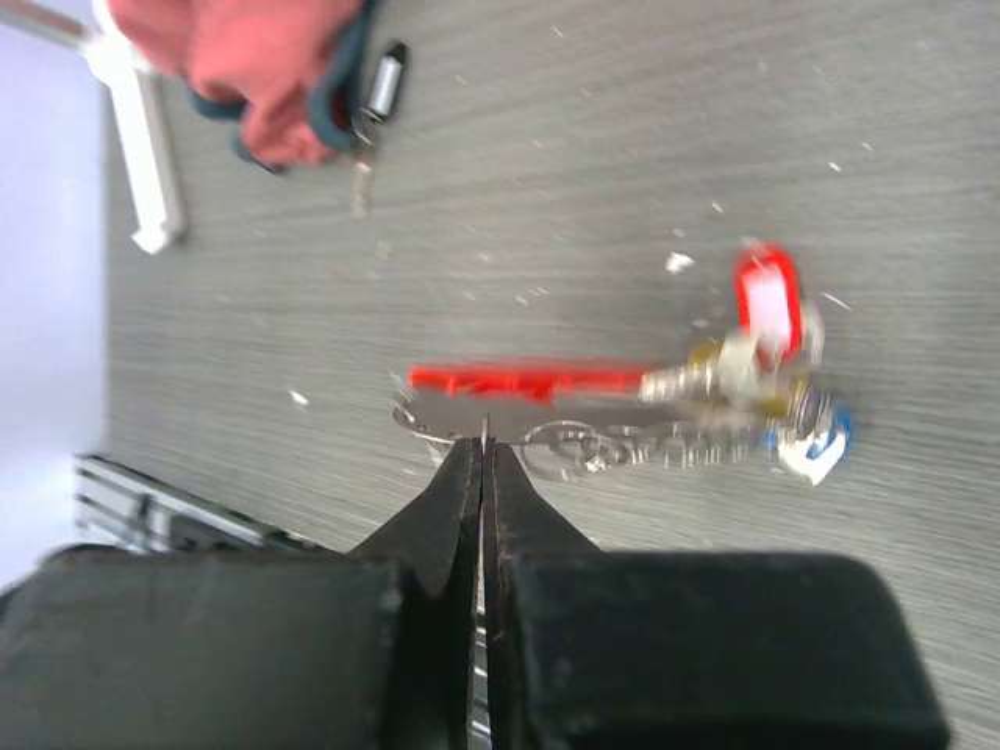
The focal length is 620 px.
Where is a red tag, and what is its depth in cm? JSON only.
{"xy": [769, 303], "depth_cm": 23.8}
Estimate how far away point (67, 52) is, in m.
0.61
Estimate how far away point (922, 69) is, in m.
0.21
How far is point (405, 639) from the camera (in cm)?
4.1
